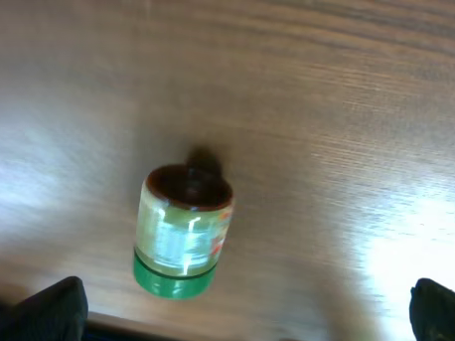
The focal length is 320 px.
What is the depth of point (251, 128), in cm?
24.5
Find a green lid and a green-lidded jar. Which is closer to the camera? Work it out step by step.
Green lid: pixel (169, 287), depth ≈ 22.5 cm
Green-lidded jar: pixel (184, 217), depth ≈ 20.3 cm
Comparison: 20.3 < 22.5
Closer: green-lidded jar
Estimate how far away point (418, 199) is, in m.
0.249
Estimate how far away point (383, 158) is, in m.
0.240
